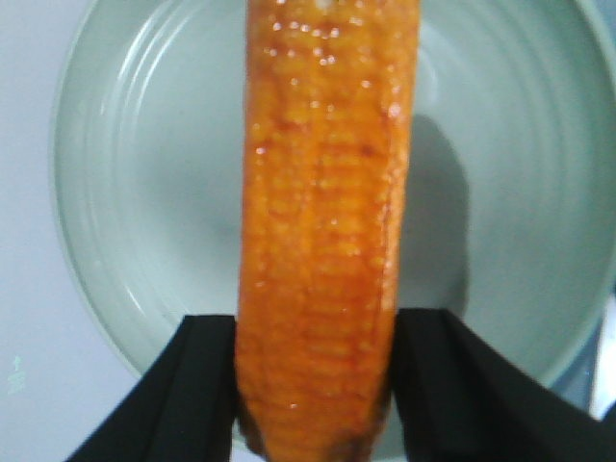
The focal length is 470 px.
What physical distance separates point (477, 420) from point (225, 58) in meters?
0.153

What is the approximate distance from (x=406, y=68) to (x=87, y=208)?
150 millimetres

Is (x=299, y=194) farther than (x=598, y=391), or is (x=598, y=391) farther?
(x=598, y=391)

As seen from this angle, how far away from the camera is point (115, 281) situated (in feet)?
0.633

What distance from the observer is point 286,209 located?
94 mm

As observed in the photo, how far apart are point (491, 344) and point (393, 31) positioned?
10.5cm

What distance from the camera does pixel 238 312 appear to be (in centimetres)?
10.3

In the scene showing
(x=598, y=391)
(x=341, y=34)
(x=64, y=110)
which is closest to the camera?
(x=341, y=34)

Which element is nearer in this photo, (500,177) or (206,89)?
(500,177)

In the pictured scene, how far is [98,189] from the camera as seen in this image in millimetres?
196

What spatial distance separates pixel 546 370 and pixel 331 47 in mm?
107

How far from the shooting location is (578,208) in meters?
0.136

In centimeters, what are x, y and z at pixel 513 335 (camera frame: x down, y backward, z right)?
(3.5, -14.7, 6.4)

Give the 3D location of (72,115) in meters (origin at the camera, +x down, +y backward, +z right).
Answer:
(-0.041, -0.189, -0.092)

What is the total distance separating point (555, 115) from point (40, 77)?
0.217 meters

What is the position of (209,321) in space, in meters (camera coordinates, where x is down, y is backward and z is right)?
(0.022, -0.104, -0.021)

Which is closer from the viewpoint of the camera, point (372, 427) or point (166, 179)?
point (372, 427)

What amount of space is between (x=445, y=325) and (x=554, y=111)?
3.16 inches

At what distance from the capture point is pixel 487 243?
0.518 ft

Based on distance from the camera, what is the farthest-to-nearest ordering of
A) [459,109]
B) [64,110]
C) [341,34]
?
[64,110], [459,109], [341,34]

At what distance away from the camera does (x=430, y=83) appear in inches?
6.40

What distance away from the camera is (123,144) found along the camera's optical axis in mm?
198

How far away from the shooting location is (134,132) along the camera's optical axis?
196 mm
